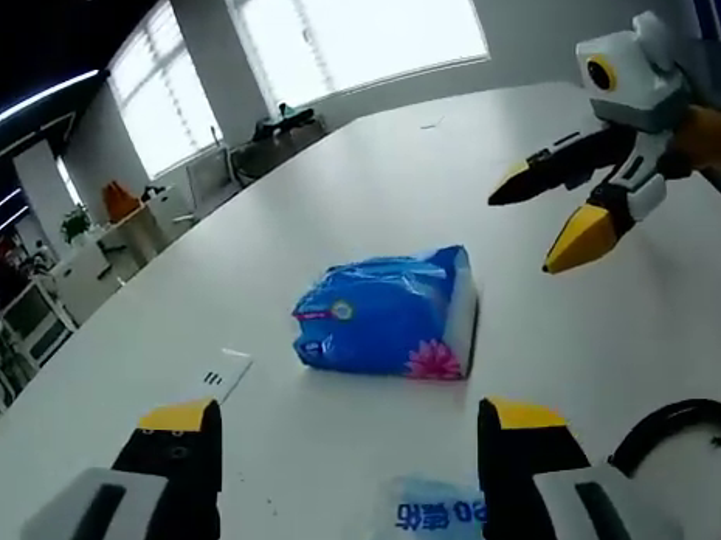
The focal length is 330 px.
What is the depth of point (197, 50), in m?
2.41
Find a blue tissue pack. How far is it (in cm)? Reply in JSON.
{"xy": [382, 315], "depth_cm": 22.1}
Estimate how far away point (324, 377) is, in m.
0.26
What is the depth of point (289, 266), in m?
0.46
